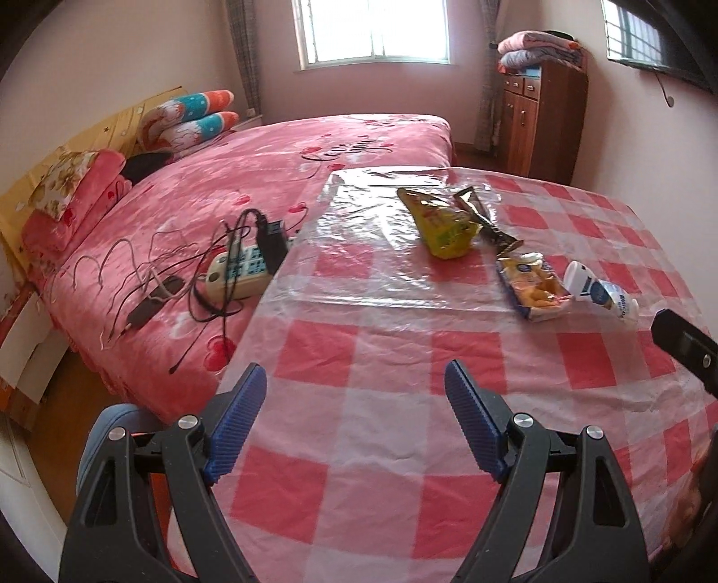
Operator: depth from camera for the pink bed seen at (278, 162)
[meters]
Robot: It's roughly 0.825 meters from the lens.
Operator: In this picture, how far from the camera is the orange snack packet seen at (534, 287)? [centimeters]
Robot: 20.0 centimeters, roughly.
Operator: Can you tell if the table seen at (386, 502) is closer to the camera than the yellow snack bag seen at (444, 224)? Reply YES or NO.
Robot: YES.
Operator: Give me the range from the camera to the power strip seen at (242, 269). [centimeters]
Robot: The camera is 40.2 centimeters from the power strip seen at (242, 269).
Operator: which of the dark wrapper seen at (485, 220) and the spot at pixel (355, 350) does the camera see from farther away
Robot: My answer is the dark wrapper seen at (485, 220).
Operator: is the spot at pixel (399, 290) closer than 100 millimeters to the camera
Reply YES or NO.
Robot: NO.
